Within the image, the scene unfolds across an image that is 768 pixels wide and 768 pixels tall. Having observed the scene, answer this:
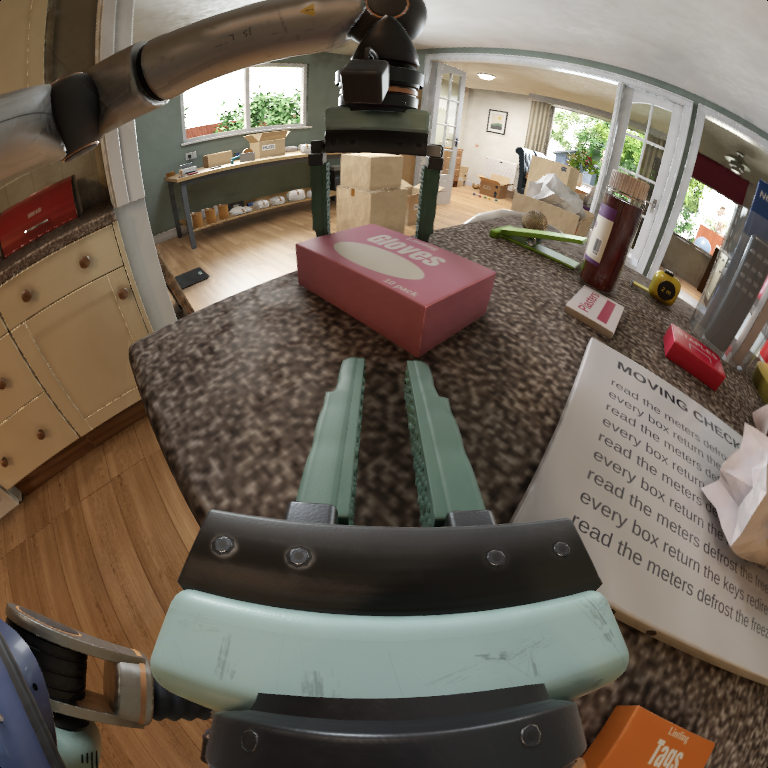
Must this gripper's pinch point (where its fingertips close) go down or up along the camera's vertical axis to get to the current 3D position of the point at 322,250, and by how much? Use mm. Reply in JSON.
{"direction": "up", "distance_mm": 99}

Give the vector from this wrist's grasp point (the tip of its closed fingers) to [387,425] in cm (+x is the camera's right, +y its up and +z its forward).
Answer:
(0.1, -2.7, 0.3)

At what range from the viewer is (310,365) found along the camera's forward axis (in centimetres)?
20.1

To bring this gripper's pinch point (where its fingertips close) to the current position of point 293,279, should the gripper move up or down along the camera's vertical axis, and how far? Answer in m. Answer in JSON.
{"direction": "up", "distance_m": 0.092}

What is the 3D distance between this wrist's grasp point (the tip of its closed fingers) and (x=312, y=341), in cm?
7.4

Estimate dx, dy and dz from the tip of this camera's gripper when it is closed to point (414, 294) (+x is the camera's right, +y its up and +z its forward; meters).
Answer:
(0.018, 0.049, 0.025)

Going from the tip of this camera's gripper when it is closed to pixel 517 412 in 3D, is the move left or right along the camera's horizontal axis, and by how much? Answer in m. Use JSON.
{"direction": "right", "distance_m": 0.079}

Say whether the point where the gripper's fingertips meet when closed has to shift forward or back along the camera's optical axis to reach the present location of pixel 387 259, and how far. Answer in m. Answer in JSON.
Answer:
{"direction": "forward", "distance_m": 0.062}

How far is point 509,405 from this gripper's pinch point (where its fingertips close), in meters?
0.079

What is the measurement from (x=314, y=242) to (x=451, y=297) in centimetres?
12.9

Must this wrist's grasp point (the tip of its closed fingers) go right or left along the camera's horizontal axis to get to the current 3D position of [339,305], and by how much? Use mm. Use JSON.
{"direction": "left", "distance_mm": 35}

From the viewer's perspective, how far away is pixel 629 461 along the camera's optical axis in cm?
14.5

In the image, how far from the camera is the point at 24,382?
2.163 ft

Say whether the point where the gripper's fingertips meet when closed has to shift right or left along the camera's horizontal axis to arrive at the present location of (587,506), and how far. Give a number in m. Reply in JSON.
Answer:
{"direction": "right", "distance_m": 0.096}

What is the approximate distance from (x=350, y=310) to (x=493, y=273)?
112mm

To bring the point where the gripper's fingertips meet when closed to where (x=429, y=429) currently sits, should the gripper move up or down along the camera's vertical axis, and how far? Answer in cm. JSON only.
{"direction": "down", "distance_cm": 2.1}

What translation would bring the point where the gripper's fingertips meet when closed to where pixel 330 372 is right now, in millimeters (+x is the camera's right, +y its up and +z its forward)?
(-33, 2, 29)

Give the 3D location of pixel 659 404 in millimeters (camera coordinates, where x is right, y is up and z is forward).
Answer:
(201, -15, 179)

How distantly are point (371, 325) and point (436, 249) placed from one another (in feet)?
0.297

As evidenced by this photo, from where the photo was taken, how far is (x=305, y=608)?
0.043m
